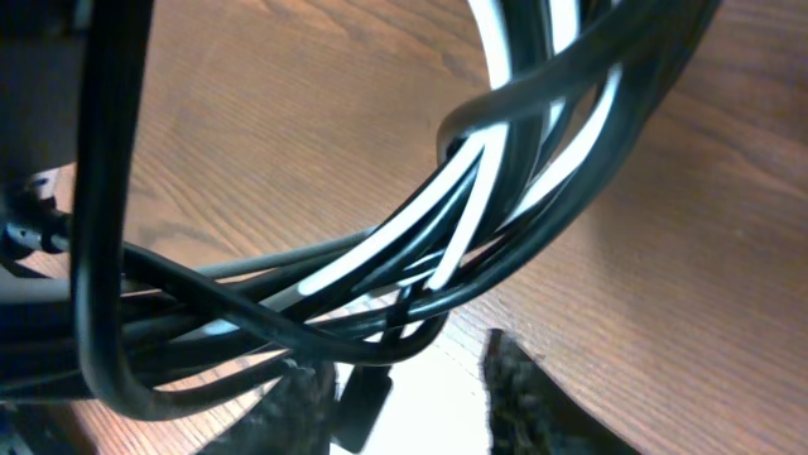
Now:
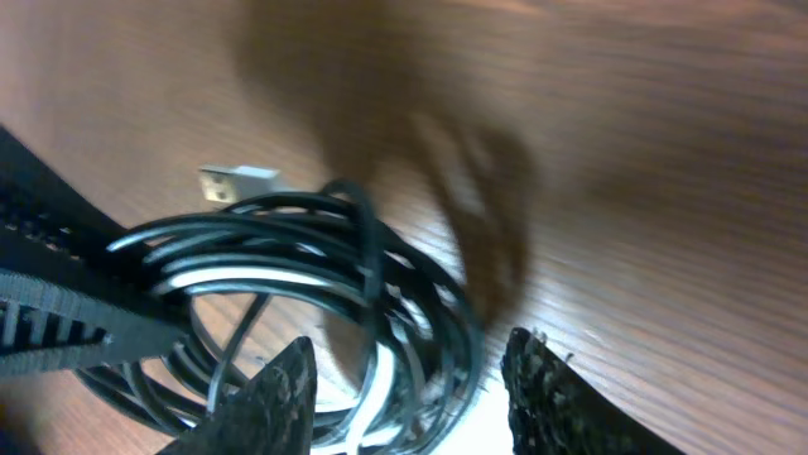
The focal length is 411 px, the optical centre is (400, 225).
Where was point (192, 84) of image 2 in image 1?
[317, 114]
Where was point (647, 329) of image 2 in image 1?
[639, 331]
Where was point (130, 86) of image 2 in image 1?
[259, 105]
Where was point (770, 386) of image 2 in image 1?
[713, 374]
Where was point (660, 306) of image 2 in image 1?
[649, 316]
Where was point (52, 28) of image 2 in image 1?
[196, 49]
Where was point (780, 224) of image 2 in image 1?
[725, 272]
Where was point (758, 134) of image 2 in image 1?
[715, 217]
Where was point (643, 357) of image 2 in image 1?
[635, 350]
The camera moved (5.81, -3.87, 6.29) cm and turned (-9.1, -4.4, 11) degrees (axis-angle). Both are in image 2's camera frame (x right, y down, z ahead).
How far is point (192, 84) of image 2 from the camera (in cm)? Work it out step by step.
Same point in image 1: (317, 114)
Lens distortion: small
Without the rotation = (317, 114) rotated by (9.1, 4.4, -11) degrees = (319, 59)
Parallax in x = 319 - 192 = 127 px
Pixels from centre = 319 - 400 = -81 px
Depth = (focal length × move right - pixels from centre × move ahead) / parallax = (411 × 5.81 - (-81) × 6.29) / 127 = (2387.91 - (-509.49)) / 127 = 2897.4 / 127 = 22.8 cm
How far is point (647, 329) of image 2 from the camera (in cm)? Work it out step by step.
Same point in image 1: (639, 331)
Lens distortion: small
Without the rotation = (639, 331) rotated by (9.1, 4.4, -11) degrees = (688, 216)
Parallax in y = 216 - 329 = -113 px
Pixels from centre = 216 - 225 = -9 px
Depth = (focal length × move down - pixels from centre × move ahead) / parallax = (411 × (-3.87) - (-9) × 6.29) / (-113) = (-1590.57 - (-56.61)) / (-113) = -1533.96 / (-113) = 13.6 cm
